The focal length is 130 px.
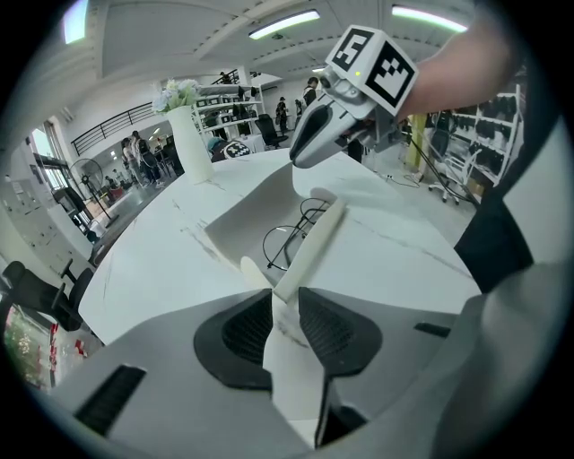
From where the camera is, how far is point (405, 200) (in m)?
0.201

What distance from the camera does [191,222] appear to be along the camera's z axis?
0.230 m

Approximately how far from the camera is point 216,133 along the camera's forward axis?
297.3 centimetres

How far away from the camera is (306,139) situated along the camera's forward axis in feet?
0.574

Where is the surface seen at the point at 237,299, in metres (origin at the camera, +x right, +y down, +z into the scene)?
(-0.033, 0.052, 0.084)

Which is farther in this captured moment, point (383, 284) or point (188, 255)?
point (188, 255)

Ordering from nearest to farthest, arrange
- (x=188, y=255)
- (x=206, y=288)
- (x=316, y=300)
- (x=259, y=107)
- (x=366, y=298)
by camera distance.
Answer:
(x=316, y=300) < (x=366, y=298) < (x=206, y=288) < (x=188, y=255) < (x=259, y=107)

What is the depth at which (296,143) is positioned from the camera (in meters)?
0.178

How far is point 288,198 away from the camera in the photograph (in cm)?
21.2

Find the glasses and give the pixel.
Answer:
(291, 241)

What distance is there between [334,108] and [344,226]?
156 millimetres

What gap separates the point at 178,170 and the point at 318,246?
307.1cm

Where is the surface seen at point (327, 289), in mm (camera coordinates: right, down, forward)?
(42, 63, 122)

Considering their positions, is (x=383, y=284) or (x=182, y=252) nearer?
(x=383, y=284)

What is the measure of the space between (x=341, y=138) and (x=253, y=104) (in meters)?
4.274

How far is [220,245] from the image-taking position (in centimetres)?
15.4

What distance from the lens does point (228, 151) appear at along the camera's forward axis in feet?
3.405

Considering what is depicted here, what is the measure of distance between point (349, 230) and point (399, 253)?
7.0 cm
